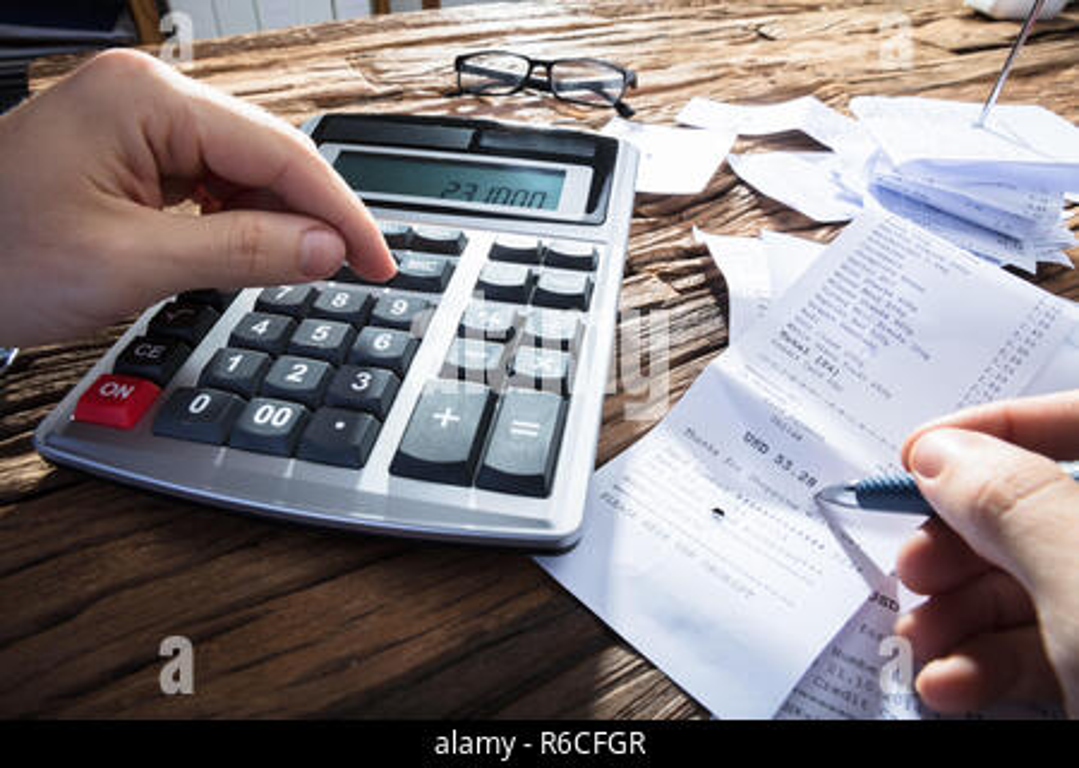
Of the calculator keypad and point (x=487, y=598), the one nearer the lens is point (x=487, y=598).
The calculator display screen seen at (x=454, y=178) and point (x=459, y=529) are 169 mm apart.
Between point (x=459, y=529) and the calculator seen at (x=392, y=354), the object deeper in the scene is the calculator seen at (x=392, y=354).
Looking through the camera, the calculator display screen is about 341 mm away.
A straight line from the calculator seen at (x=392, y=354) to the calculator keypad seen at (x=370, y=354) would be 7 mm long.
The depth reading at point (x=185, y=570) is 227 mm.
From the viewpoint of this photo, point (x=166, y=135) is 270 mm away.
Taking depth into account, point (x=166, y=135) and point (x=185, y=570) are 138 mm apart.
